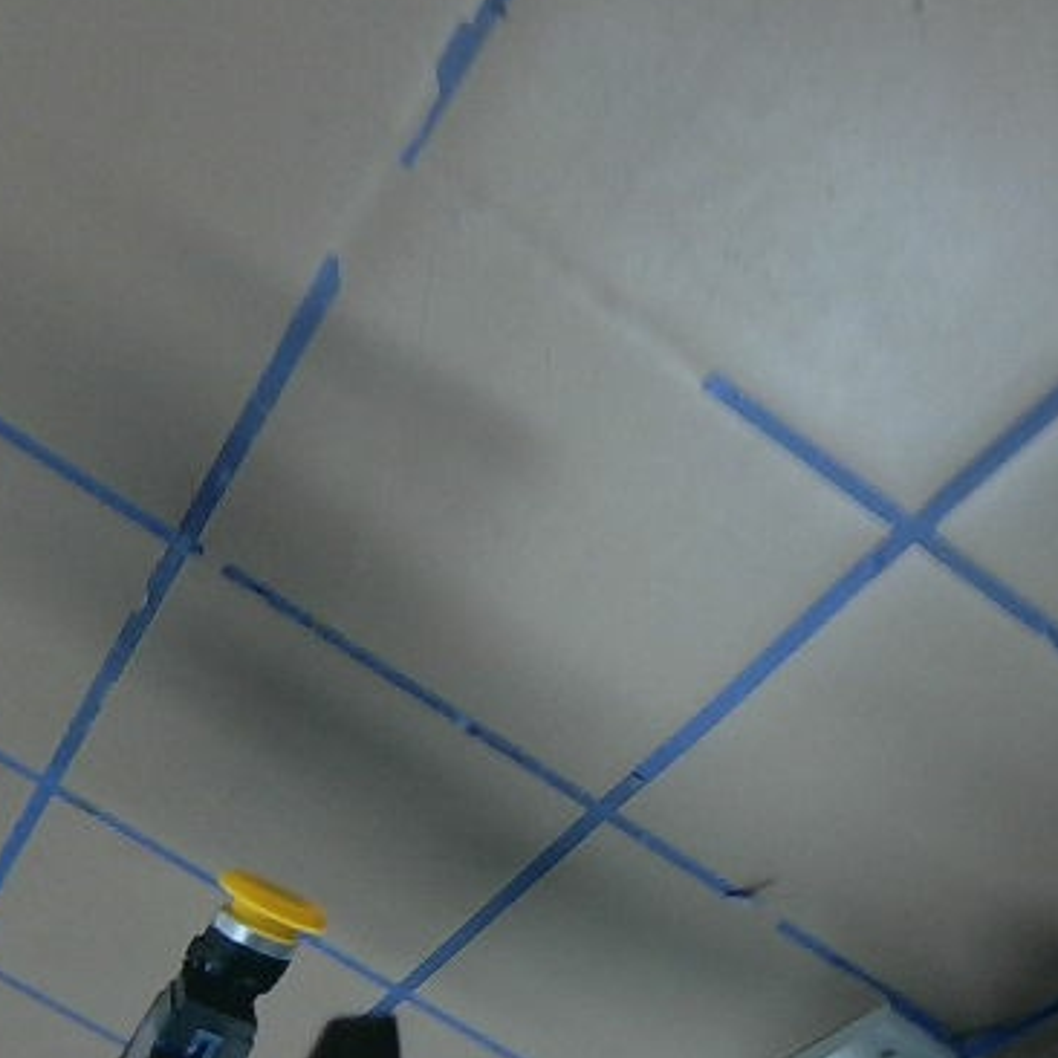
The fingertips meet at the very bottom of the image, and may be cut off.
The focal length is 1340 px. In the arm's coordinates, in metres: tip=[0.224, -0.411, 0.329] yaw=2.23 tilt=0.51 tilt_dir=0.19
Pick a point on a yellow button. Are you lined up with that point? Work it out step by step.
Yellow button: pixel (264, 903)
Where the gripper would land: (990, 182)
Error right in the image ≈ -0.251 m
Error up in the image ≈ -0.262 m
Image right, in the arm's axes = (cos(yaw), sin(yaw)) = (cos(2.23), sin(2.23)) = (-0.612, 0.790)
Image up, in the arm's axes = (-sin(yaw), cos(yaw)) = (-0.790, -0.612)
Move = error right · image right + error up · image up = -0.251 · (-0.612, 0.790) + (-0.262) · (-0.790, -0.612) = (0.361, -0.038) m
Target = tip + move = (0.224, -0.411) + (0.361, -0.038) = (0.585, -0.449) m
Distance to move = √(0.361² + (-0.038)²) = 0.363 m
Lined up (within 0.02 m)? 0.363 ≥ 0.02, so no
